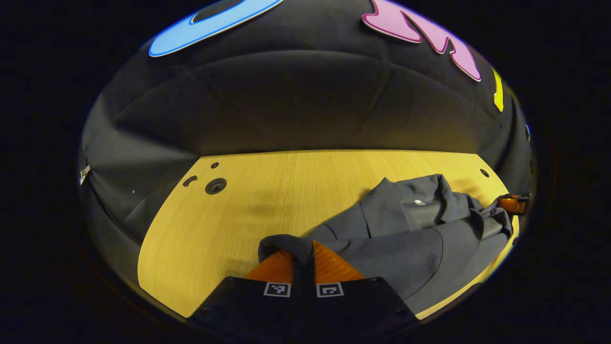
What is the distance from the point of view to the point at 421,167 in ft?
0.993

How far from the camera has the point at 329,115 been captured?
0.874 feet

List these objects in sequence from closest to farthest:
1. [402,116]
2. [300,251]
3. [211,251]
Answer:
[300,251]
[211,251]
[402,116]

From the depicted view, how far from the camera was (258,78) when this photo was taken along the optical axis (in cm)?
19.2

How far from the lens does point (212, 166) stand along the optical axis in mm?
336

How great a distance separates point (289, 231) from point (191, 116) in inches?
12.50

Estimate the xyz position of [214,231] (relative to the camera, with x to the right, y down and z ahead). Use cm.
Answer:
(-14.3, 10.1, 19.9)

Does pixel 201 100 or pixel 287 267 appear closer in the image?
pixel 287 267

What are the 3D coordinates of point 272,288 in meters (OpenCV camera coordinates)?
(-0.018, 0.071, 0.061)

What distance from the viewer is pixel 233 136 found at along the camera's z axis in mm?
304

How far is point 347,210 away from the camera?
22.1 centimetres

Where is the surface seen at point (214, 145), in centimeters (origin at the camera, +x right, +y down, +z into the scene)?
(-22.1, -8.6, 32.2)

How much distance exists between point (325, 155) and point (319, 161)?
30mm

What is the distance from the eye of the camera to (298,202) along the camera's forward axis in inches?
9.75

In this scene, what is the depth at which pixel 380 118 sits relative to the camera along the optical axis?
0.266 meters

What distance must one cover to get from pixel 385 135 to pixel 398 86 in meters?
0.141

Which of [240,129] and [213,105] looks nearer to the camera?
[213,105]

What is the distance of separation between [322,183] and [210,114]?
10.77 inches

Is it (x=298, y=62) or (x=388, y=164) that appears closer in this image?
(x=298, y=62)

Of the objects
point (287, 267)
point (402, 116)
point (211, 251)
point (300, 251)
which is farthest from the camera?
point (402, 116)

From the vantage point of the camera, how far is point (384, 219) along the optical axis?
202 mm

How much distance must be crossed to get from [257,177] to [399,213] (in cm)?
27.1

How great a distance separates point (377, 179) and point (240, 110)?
30.6 cm
